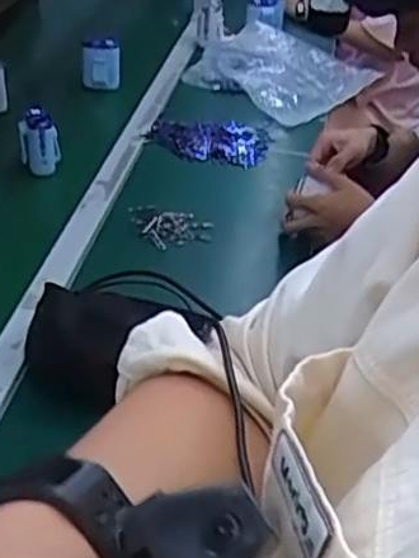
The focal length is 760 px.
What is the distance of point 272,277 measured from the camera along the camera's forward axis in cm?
109.6

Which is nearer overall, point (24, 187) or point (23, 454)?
point (23, 454)

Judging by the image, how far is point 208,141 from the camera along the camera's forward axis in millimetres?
1341

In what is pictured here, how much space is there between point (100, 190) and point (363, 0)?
462 millimetres

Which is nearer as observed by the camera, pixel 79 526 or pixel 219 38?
pixel 79 526

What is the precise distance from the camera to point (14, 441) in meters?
0.748

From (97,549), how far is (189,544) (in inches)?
1.25

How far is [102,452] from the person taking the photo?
0.285m

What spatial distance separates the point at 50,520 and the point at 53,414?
1.945 ft

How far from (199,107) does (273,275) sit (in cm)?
46.7

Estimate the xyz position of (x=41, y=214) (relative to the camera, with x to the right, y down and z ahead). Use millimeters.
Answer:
(-341, -127, 1568)

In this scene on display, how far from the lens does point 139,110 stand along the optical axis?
1.395 meters

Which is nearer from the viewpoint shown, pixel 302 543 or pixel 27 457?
pixel 302 543

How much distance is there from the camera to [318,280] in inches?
11.68

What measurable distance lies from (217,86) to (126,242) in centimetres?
54.4

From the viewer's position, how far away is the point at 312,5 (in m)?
0.904

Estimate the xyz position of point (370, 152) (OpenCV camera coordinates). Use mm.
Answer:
(245, -190, 1181)

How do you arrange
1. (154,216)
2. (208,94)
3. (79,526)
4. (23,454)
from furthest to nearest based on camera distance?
(208,94)
(154,216)
(23,454)
(79,526)

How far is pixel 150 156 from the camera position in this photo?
127.2 centimetres

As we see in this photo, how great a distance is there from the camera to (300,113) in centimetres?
145.5

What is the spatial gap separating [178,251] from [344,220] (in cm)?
24.2

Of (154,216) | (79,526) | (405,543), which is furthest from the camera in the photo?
(154,216)

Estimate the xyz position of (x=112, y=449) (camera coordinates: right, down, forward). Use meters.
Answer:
(-0.038, 0.066, 0.287)
